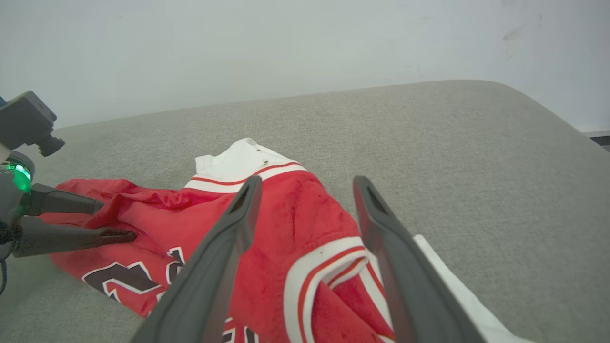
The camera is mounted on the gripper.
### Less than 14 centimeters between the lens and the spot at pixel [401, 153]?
No

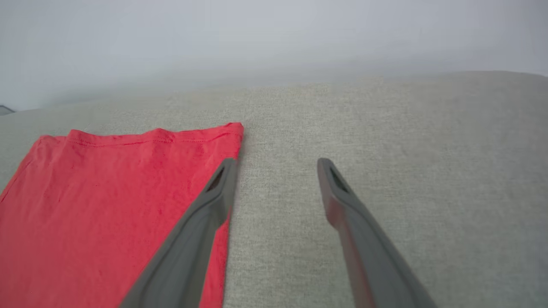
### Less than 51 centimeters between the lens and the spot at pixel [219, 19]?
Yes

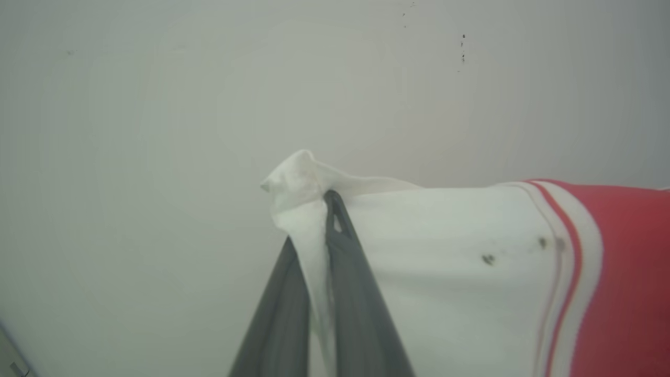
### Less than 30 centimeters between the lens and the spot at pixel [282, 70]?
No

